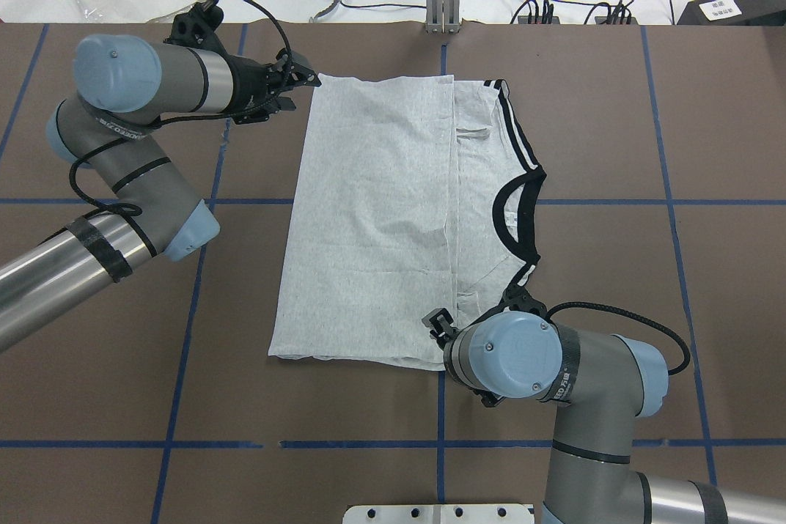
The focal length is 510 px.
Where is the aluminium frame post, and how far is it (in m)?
(441, 16), 0.992 m
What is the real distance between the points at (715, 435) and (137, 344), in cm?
89.5
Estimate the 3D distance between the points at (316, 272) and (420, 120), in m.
0.34
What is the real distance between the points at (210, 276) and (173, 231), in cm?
24.6
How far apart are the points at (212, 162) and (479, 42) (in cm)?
55.9
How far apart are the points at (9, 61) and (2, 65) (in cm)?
1.3
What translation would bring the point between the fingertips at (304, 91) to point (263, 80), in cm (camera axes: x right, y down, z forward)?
-1.5, 3.0, -13.4
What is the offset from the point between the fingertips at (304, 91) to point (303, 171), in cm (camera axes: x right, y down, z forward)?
-3.3, 10.6, 10.5
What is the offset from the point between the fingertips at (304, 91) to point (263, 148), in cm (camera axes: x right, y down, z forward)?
-11.0, 6.2, 12.0
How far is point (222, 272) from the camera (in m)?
0.85
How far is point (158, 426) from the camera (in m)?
0.76
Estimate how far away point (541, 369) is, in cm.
45.1
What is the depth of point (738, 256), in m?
0.86
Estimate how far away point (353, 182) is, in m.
0.90
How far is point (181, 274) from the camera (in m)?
0.85
